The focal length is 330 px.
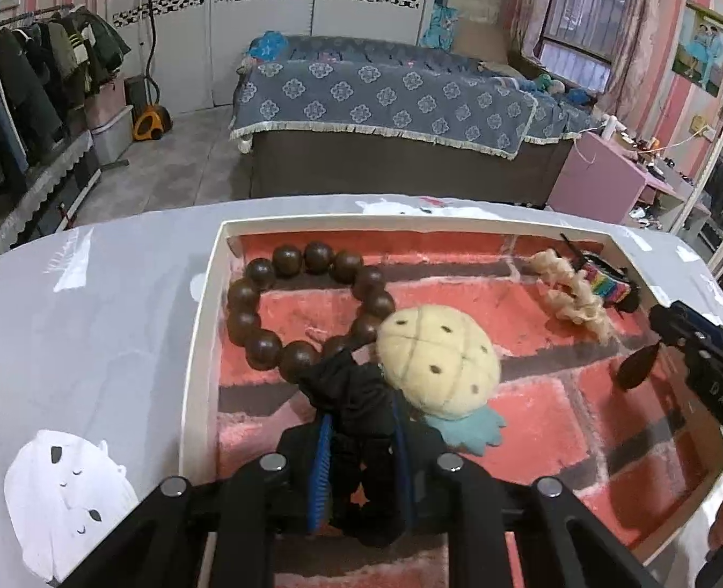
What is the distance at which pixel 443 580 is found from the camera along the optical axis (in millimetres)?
101

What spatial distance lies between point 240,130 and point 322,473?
1.28 meters

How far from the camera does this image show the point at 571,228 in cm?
24.3

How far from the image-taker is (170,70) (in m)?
2.17

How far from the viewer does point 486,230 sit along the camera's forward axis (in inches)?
9.23

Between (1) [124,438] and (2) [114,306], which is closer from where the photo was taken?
(1) [124,438]

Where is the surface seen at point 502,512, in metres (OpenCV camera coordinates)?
(0.029, 0.045, 0.053)

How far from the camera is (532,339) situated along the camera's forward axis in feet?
0.65

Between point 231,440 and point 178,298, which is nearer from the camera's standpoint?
point 231,440

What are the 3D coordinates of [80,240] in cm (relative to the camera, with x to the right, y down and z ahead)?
(-25.1, -5.2, 21.4)

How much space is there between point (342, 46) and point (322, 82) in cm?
181.0

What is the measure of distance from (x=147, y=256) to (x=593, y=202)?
1.94 meters

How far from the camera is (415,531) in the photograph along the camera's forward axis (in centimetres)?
5.8

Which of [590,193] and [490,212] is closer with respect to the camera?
[490,212]

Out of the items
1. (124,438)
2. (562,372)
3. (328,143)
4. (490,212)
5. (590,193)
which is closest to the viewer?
(124,438)

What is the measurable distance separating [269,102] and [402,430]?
1.29 m

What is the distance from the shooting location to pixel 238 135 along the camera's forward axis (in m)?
1.09

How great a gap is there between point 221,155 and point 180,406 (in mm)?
2226

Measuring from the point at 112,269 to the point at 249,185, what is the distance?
5.470 ft

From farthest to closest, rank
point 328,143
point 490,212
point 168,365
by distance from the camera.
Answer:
point 328,143 → point 490,212 → point 168,365

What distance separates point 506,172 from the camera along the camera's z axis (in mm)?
1570

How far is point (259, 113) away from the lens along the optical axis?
3.511 feet

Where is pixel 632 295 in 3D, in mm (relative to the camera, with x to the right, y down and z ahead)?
(230, -3, 212)
